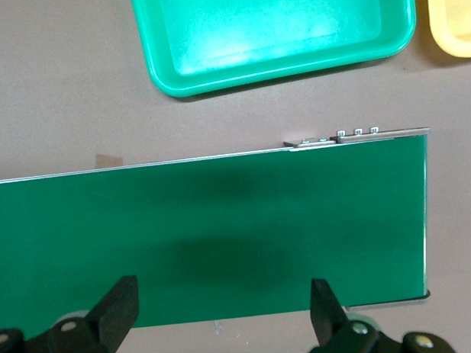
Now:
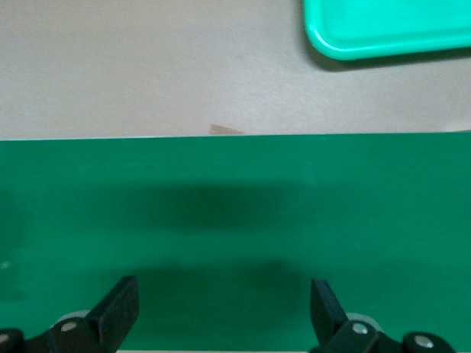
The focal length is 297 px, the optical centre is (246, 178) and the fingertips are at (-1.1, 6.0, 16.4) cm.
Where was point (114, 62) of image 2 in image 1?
[7, 111]
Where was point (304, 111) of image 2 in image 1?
[168, 136]
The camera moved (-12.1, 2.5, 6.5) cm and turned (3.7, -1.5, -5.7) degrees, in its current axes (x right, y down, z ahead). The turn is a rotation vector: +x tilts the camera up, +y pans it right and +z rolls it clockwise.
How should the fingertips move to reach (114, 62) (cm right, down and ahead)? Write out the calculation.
Match in image 1: (7, 111)
Lens distortion: small
Corrected for the turn = (7, 111) rotated by (-3.7, 1.5, 5.7) degrees = (29, 110)
Shift in x = 29 - 114 = -85 px
Pixels from centre = 29 - 246 = -217 px
Depth = (focal length * move right - pixels from centre * move ahead) / shift = (297 * (-12.1) - (-217) * 6.5) / (-85) = (-3593.7 - (-1410.5)) / (-85) = -2183.2 / (-85) = 25.7 cm
Right of the camera ≈ -11.5 cm
Down from the camera ≈ -10.1 cm
Offset = (right, down, depth) - fingertips = (-11.5, -10.1, 25.7) - (-1.1, 6.0, 16.4) = (-10.4, -16.1, 9.3) cm
Between the fingers? no
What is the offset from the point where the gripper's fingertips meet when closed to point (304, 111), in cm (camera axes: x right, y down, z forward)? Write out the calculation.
Match in image 1: (168, 136)
Lens distortion: small
Corrected for the turn = (168, 136) rotated by (-3.7, 1.5, 5.7) degrees = (180, 149)
Shift in x = 180 - 304 = -124 px
Pixels from centre = 180 - 246 = -66 px
Depth = (focal length * move right - pixels from centre * move ahead) / shift = (297 * (-12.1) - (-66) * 6.5) / (-124) = (-3593.7 - (-429)) / (-124) = -3164.7 / (-124) = 25.5 cm
Right of the camera = (x - centre x) * depth / focal length = (304 - 246) * 25.5 / 297 = 5.0 cm
Down from the camera = (y - centre y) * depth / focal length = (111 - 178) * 25.5 / 297 = -5.8 cm
Offset = (right, down, depth) - fingertips = (5.0, -5.8, 25.5) - (-1.1, 6.0, 16.4) = (6.1, -11.8, 9.1) cm
Between the fingers? no
